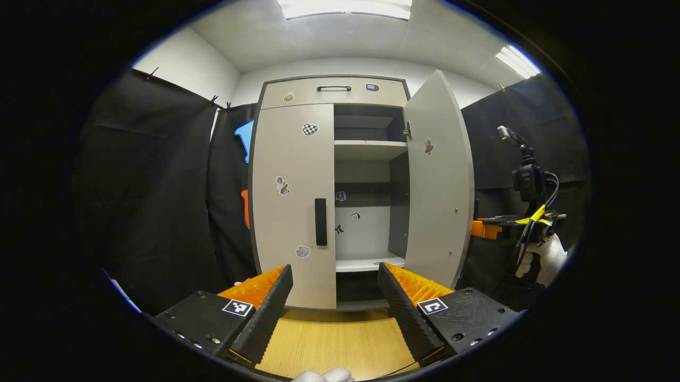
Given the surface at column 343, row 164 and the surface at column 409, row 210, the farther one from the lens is the surface at column 343, row 164.
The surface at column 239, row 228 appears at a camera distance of 89 centimetres.
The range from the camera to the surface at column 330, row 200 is 46 centimetres.
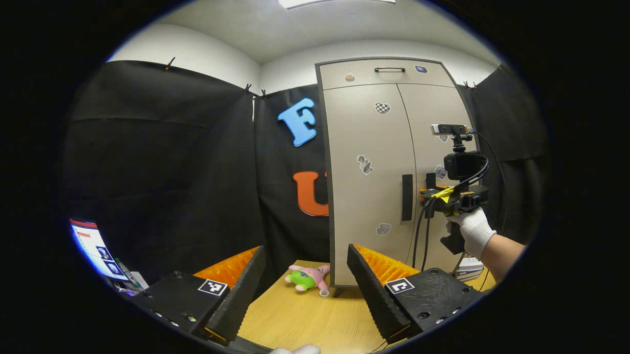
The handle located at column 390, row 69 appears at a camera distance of 40 centimetres.
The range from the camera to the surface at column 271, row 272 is 96 centimetres.
